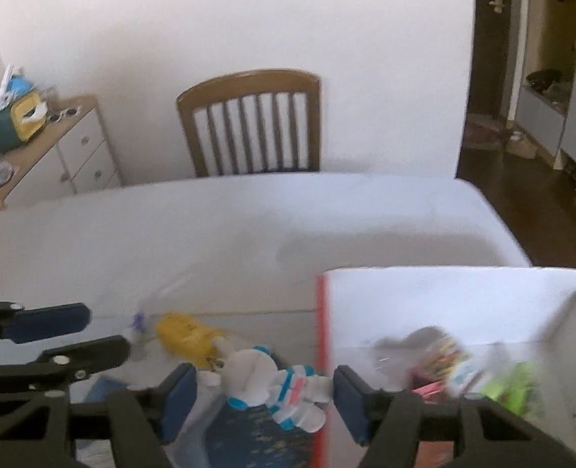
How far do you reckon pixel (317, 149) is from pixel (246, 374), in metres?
Roughly 1.175 m
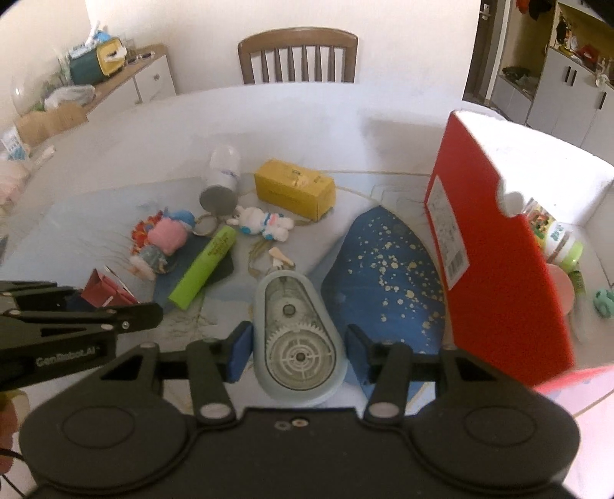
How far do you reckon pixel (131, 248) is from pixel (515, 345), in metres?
Roughly 0.318 m
